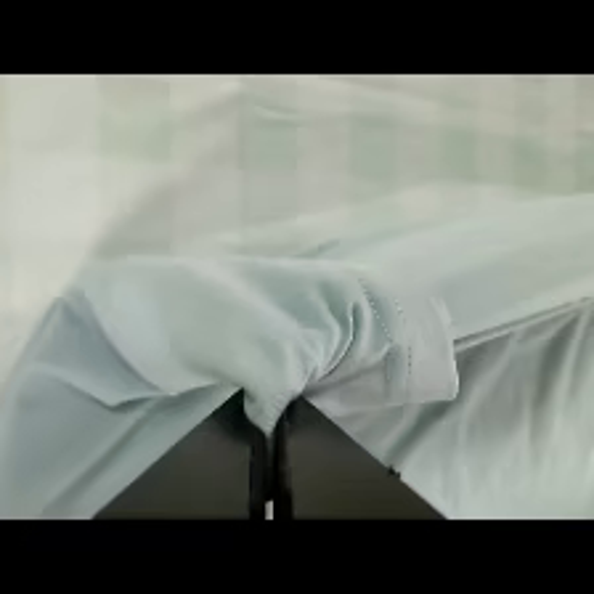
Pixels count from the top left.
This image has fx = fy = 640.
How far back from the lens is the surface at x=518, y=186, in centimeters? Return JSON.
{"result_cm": 46.8}
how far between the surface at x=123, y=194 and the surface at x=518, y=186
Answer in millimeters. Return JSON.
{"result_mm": 300}
